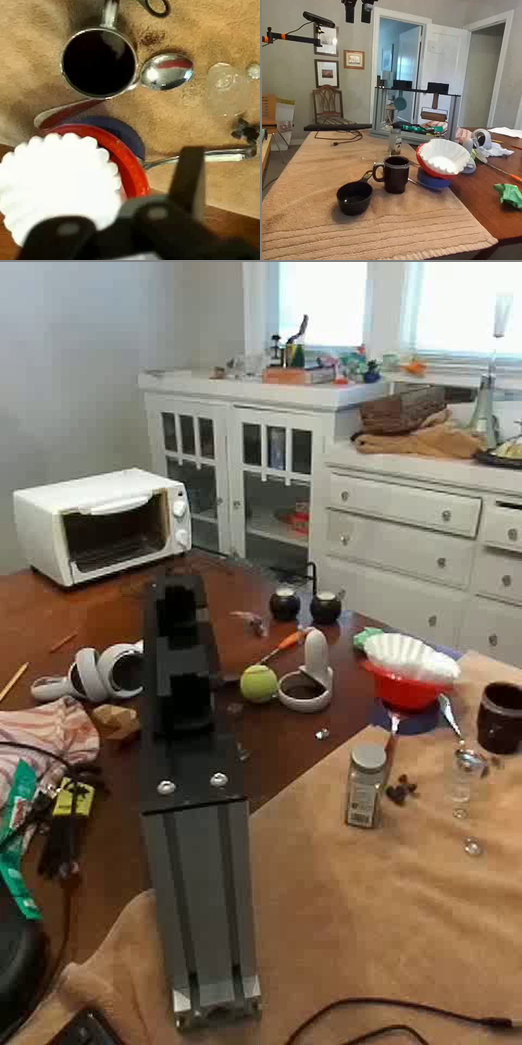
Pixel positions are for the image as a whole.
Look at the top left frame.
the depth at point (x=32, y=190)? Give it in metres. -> 0.581 m
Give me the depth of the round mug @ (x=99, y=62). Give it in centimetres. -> 54.0 cm
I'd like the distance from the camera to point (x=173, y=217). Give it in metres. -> 0.114 m
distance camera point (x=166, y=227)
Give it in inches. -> 4.4 in
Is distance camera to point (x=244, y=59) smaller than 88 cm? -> yes
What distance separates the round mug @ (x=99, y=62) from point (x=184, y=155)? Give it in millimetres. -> 407 mm
